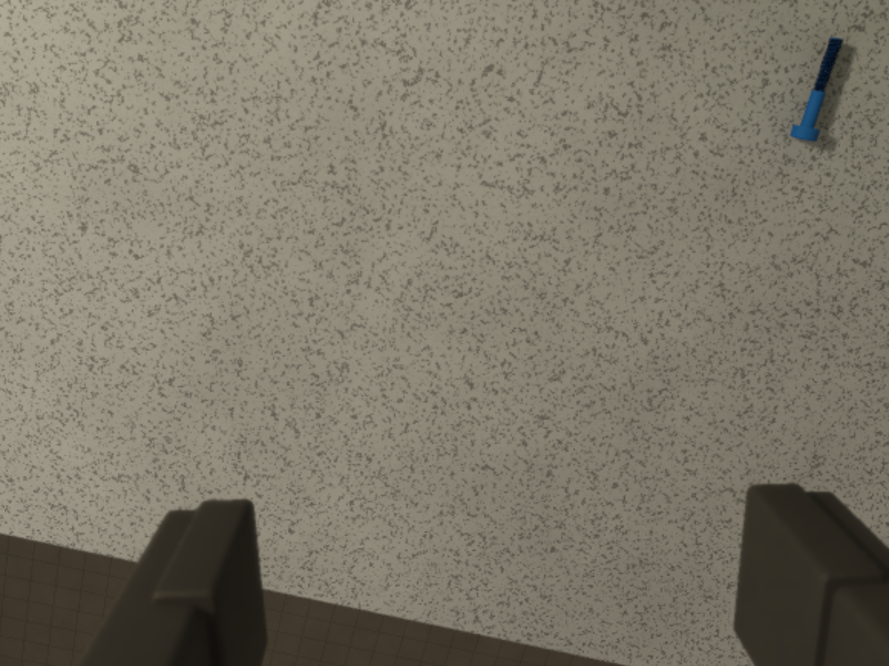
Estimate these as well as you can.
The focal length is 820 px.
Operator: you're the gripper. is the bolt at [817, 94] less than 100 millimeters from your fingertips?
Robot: No
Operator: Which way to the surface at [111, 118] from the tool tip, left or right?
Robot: With the gripper as reference, the surface at [111, 118] sits to the left.
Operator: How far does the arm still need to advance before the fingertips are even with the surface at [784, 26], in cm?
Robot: The surface at [784, 26] lies ahead of the gripper tips, along the gripper axis, by 14.6 centimeters.
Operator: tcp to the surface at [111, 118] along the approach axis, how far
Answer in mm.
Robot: In the pointing direction, the distance still to close between the jaws and the surface at [111, 118] is 150 millimeters.
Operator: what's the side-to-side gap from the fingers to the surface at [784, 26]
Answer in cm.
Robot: The arm's lateral step to align the jaws with the surface at [784, 26] is 9.3 centimeters right.
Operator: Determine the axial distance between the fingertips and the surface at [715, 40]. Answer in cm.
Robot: Measured along the approach axis, the fingertips are short of the surface at [715, 40] by 14.7 centimeters.
